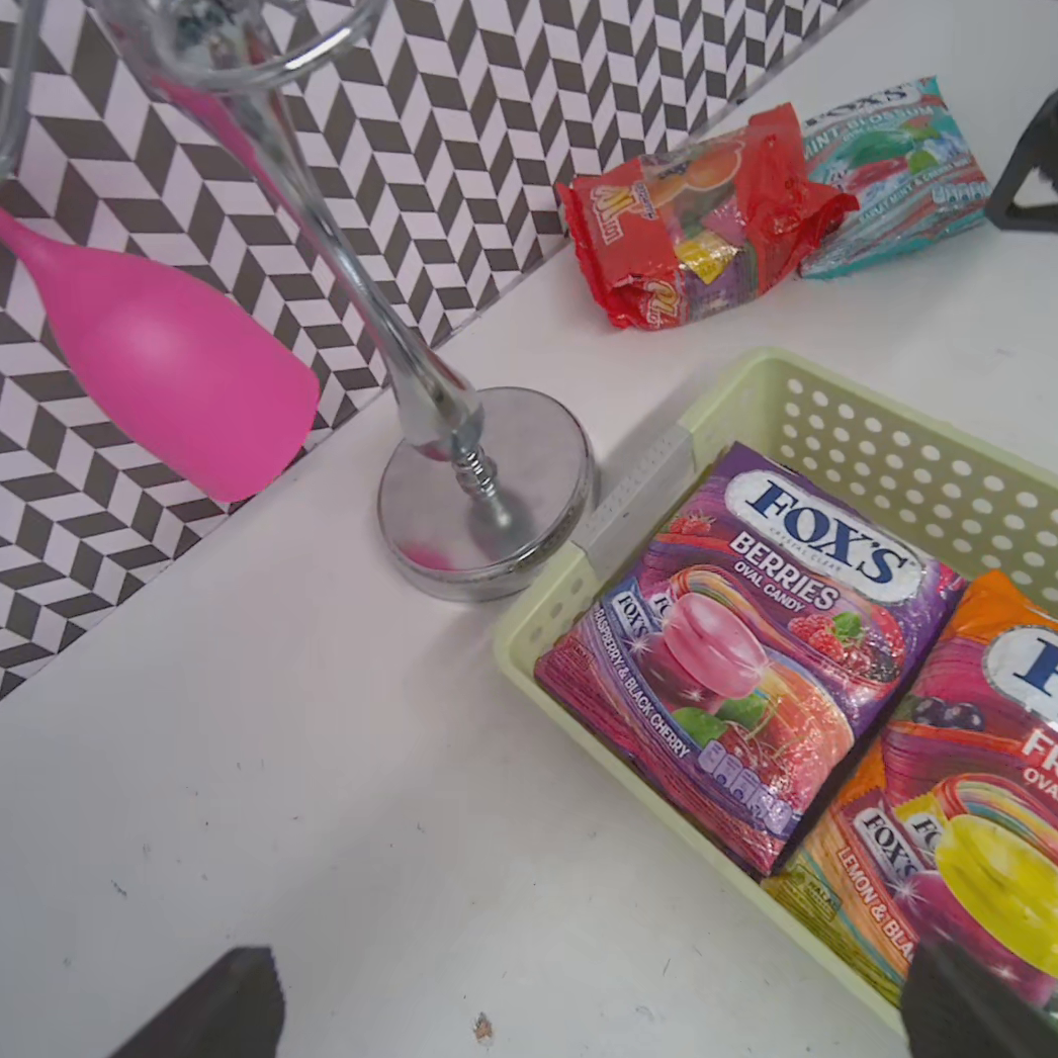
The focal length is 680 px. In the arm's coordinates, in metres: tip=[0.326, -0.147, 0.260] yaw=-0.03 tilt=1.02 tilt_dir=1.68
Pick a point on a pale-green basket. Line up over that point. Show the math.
Pale-green basket: pixel (760, 377)
Spot straight below the gripper: (689, 996)
Offset right in the image ≈ 0.069 m
Offset up in the image ≈ 0.260 m
Image right, in the arm's axes = (cos(yaw), sin(yaw)) = (cos(-0.03), sin(-0.03)) = (1.000, -0.030)
Image up, in the arm's axes = (-sin(yaw), cos(yaw)) = (0.030, 1.000)
Move = offset right · image right + offset up · image up = 0.069 · (1.000, -0.030) + 0.260 · (0.030, 1.000) = (0.077, 0.258) m
New position = tip + move = (0.326, -0.147) + (0.077, 0.258) = (0.403, 0.111) m
Distance to move = √(0.077² + 0.258²) = 0.269 m
Lined up to begin with (within 0.02 m)? 0.269 ≥ 0.02, so no
